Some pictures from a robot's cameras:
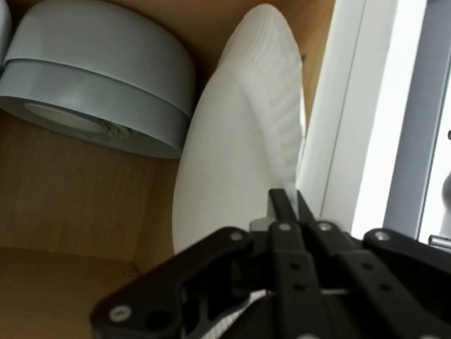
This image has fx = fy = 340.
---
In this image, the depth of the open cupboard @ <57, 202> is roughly 43.6 cm.
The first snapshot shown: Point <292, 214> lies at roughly 13.8 cm from the camera.
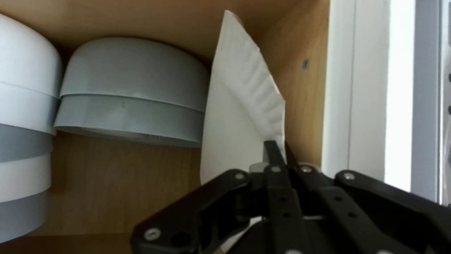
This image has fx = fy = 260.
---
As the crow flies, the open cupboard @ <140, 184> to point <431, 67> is 40.1 cm.
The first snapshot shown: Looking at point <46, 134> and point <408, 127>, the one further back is point <46, 134>.
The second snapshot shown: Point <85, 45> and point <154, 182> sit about 24.4 cm from each other.
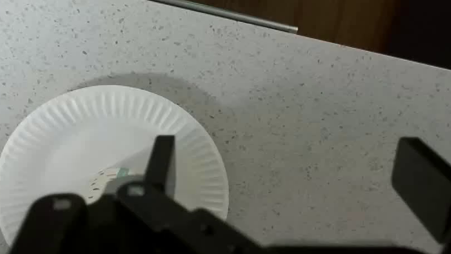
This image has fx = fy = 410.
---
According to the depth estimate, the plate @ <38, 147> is 38.8 cm from the camera.
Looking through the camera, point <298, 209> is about 44.5 cm away.
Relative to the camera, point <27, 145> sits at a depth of 38.6 cm.
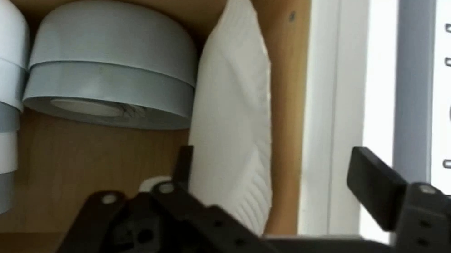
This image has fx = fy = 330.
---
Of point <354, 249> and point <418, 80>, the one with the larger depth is point <418, 80>.
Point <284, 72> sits 20.9 cm from the camera.
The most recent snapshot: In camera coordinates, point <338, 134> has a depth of 18.6 cm.
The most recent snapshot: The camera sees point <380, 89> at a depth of 17.4 cm.
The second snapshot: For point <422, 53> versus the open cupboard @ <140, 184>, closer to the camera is point <422, 53>.
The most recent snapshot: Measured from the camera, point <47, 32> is 30.1 cm away.
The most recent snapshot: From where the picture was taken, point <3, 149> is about 29.5 cm away.
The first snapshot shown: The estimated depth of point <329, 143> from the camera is 18.3 cm.
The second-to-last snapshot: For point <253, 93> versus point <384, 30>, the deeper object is point <384, 30>.
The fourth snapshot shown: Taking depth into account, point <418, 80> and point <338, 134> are 7.2 cm apart.
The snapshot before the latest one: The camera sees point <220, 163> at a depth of 40.6 cm.
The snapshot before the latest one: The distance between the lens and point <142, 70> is 38.7 cm.
